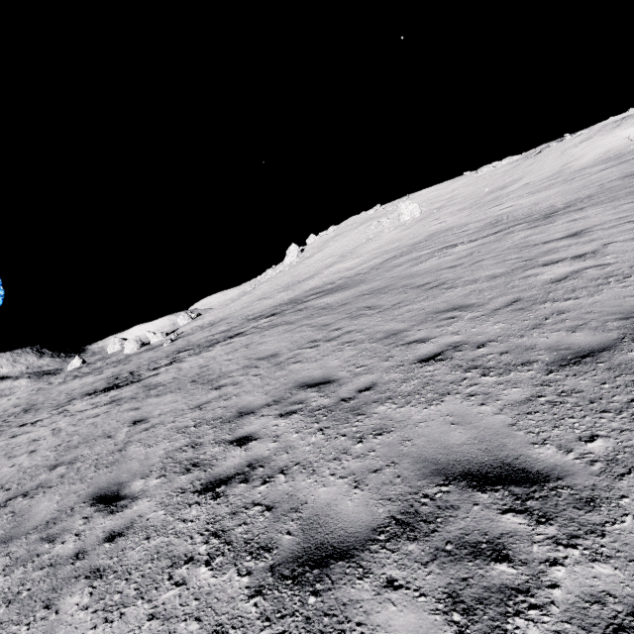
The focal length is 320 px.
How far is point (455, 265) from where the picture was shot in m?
13.2

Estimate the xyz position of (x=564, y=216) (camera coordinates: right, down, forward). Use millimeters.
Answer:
(11111, -4520, 14250)

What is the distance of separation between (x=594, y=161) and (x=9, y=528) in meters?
37.9

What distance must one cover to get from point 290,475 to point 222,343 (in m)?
14.4

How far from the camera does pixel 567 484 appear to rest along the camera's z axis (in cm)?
257

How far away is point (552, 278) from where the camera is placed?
7.59 m

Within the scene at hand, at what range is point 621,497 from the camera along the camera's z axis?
232 centimetres

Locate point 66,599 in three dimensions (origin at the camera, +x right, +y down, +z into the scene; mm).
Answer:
(-2643, 2988, 3350)

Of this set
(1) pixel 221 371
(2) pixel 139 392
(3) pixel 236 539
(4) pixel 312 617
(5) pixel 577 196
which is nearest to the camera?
(4) pixel 312 617

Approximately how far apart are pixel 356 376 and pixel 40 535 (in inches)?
222

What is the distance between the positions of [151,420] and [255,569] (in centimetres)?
689

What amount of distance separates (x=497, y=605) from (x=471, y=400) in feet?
8.01

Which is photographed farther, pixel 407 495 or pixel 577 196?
pixel 577 196

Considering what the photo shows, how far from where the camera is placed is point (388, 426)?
4254 mm

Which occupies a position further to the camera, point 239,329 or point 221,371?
point 239,329

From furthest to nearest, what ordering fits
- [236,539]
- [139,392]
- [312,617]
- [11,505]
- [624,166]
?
[624,166]
[139,392]
[11,505]
[236,539]
[312,617]

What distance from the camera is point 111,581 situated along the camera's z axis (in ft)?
11.0

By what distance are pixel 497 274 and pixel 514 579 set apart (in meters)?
9.12

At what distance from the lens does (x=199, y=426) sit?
6801 millimetres

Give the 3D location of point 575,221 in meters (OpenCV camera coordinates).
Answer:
(10.31, -3.82, 12.66)

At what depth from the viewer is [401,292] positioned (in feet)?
40.2

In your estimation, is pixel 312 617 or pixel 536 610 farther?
pixel 312 617

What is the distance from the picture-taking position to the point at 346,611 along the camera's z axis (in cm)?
226
